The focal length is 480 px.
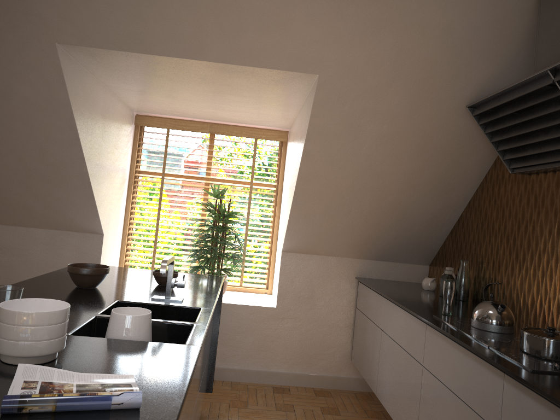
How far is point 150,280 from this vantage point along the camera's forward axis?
2.90 metres

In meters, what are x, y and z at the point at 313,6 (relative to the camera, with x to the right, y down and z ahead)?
(0.17, -0.92, 2.44)

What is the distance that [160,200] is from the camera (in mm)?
4505

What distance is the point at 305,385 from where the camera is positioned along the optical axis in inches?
156

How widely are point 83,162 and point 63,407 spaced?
8.33 feet

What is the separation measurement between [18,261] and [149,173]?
1.35 m

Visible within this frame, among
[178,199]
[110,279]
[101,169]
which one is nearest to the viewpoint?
[110,279]

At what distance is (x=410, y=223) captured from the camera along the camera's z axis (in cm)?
369

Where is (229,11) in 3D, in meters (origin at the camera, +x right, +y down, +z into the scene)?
(-0.26, -0.91, 2.47)

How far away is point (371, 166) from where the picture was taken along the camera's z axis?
10.7 feet

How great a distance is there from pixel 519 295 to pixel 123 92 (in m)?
3.04

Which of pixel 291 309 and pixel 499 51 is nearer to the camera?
pixel 499 51

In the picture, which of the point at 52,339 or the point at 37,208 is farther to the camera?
the point at 37,208

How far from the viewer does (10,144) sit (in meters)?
3.22

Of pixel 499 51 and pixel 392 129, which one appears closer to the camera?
pixel 499 51

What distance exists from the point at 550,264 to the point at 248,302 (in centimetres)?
239

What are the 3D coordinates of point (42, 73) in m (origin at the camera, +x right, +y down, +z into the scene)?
(-1.37, -0.67, 2.79)

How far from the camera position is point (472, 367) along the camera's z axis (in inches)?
78.0

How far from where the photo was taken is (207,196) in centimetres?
466

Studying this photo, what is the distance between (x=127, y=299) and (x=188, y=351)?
0.82 metres

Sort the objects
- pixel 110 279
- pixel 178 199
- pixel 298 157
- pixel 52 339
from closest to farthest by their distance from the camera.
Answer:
pixel 52 339 < pixel 110 279 < pixel 298 157 < pixel 178 199

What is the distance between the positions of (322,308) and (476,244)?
1357 mm

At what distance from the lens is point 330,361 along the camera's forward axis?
401cm
